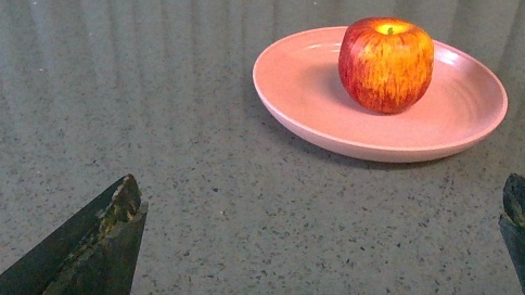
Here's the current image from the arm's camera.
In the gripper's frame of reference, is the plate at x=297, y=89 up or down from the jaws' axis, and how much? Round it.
Move the gripper 4 inches down.
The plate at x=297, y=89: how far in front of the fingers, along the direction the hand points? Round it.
9 inches more.
